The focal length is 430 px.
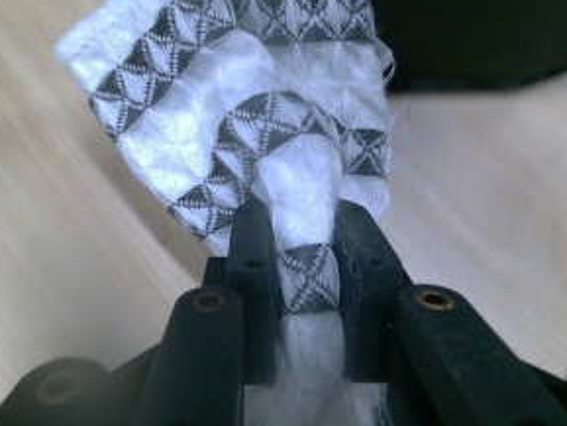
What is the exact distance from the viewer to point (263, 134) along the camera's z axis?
0.08 m

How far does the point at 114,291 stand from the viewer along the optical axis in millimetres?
139

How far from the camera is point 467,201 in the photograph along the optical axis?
0.497 feet

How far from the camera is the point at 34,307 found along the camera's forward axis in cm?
13.6

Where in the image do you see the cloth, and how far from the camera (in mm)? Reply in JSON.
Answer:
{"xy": [238, 93], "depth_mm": 85}

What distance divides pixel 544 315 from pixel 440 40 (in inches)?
3.72

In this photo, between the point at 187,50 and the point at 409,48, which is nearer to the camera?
the point at 187,50

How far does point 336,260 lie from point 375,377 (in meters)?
0.02

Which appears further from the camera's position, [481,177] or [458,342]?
[481,177]

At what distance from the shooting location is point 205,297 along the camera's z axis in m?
0.07

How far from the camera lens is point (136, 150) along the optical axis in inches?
3.55

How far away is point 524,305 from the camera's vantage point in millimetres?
143

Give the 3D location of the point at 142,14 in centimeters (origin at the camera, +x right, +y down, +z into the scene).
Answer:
(-3.0, -4.2, 8.8)

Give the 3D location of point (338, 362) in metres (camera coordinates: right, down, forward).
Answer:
(0.010, 0.027, 0.077)

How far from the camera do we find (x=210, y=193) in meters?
0.09

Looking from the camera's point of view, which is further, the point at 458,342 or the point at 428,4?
the point at 428,4

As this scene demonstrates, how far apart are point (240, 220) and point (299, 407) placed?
36 millimetres

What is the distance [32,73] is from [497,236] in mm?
180
